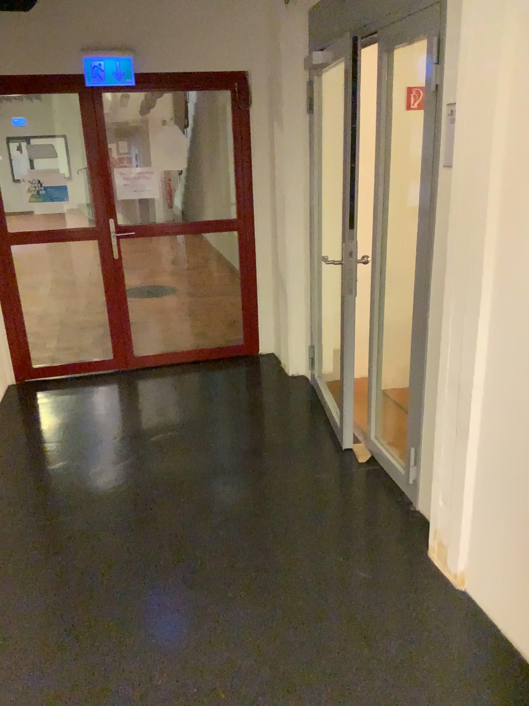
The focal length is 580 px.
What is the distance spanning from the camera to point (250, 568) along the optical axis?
234cm

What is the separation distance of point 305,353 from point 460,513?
2.20 meters

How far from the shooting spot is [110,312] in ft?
14.3

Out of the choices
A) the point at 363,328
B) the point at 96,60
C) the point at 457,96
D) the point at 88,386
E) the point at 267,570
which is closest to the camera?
the point at 457,96

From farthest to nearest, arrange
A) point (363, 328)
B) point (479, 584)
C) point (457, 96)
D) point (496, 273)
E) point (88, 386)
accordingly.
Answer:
point (88, 386) → point (363, 328) → point (479, 584) → point (457, 96) → point (496, 273)

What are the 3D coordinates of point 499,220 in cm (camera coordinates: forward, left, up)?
(169, -68, 36)

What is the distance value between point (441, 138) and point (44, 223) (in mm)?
2946

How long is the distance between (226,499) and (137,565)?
577mm

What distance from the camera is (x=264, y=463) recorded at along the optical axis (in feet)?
10.3

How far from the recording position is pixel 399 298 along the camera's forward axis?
304 cm

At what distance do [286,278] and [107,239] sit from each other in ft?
4.33

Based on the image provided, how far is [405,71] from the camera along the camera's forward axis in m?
2.63

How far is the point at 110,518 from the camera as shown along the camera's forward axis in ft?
8.82

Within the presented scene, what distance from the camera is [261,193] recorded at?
14.2 feet

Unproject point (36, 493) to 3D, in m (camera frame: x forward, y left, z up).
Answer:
(2.91, 1.13, -0.74)

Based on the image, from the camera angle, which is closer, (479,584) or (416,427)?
(479,584)

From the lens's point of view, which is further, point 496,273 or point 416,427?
point 416,427

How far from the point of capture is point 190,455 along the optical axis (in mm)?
3254

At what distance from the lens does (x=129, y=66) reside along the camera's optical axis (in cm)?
382

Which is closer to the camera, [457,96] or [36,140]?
[457,96]

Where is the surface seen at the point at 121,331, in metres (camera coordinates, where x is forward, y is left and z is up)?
(4.46, 1.08, 0.11)

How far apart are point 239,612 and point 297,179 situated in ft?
9.03

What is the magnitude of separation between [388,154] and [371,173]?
128 millimetres
